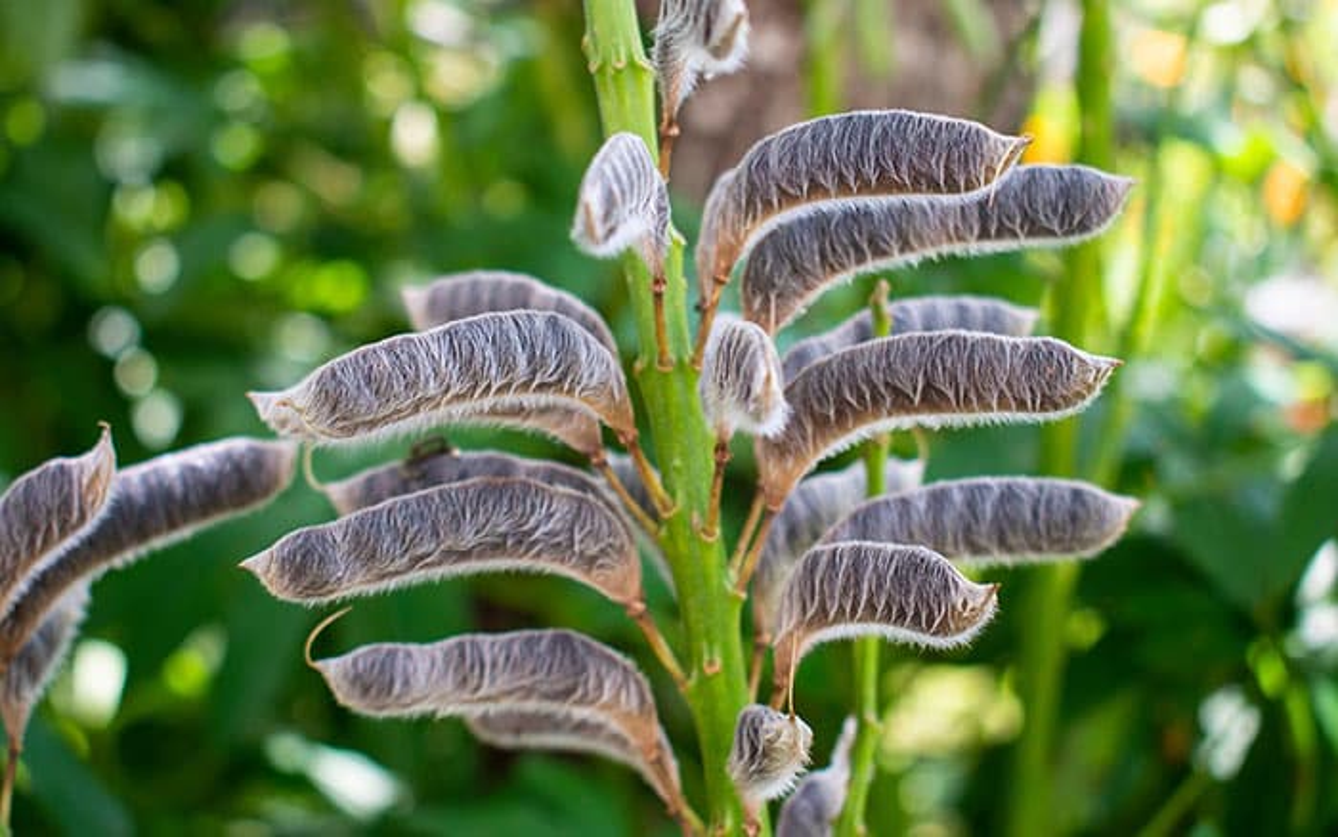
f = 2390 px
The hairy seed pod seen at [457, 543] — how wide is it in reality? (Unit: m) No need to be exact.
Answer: I'd say 0.01 m.
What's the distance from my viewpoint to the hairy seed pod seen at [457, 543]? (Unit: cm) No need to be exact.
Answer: Estimated at 25 cm.
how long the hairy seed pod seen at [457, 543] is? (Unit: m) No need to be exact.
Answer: It measures roughly 0.04 m.
